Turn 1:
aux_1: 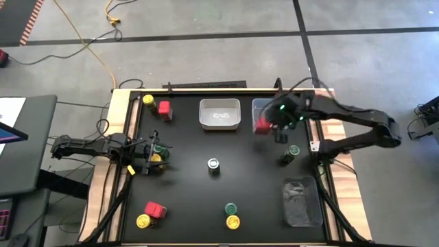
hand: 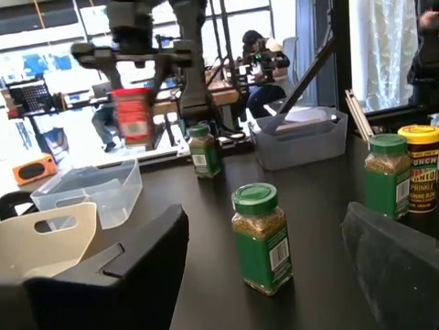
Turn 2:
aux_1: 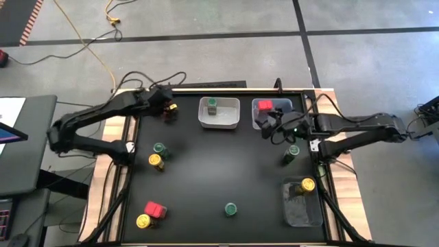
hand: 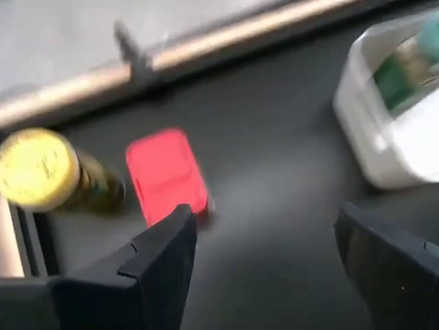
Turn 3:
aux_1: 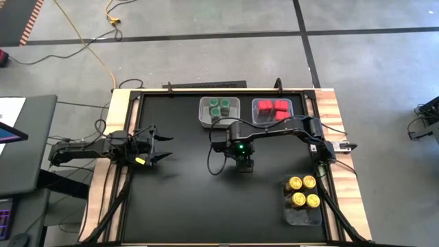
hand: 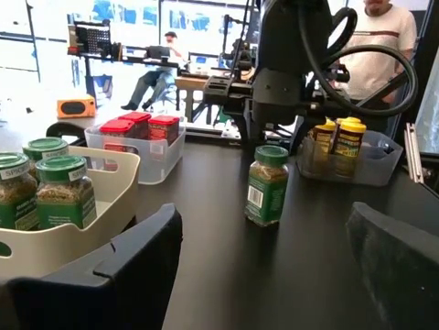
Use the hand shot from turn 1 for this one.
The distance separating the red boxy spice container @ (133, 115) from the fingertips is thirty-six centimetres.
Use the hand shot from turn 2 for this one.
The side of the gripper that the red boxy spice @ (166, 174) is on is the left.
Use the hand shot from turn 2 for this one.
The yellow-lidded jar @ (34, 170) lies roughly seventeen centimetres from the fingertips.
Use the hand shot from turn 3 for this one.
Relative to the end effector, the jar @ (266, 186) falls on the right.
